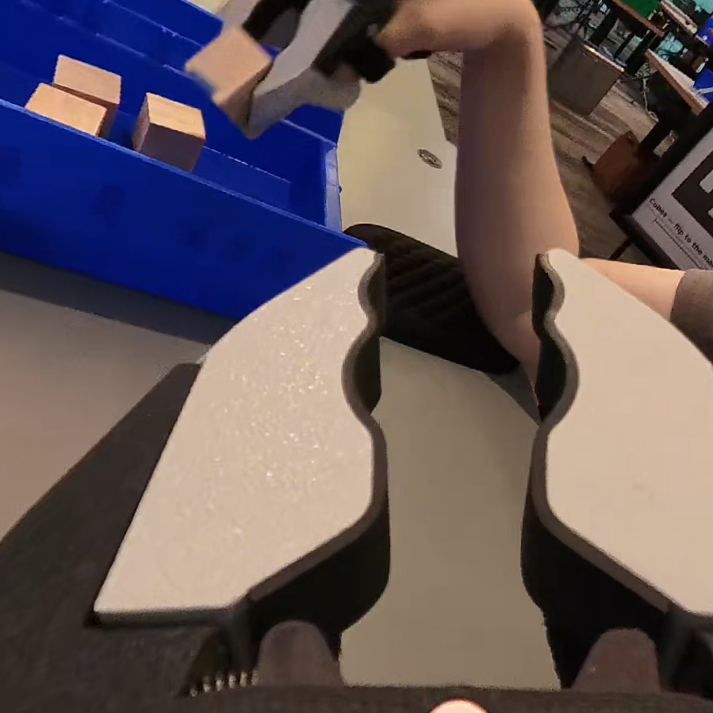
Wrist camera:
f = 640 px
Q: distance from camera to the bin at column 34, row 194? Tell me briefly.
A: Somewhere near 35.5 cm.
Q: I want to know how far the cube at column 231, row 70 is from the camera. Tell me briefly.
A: Roughly 36.2 cm from the viewpoint.
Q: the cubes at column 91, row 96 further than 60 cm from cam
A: No.
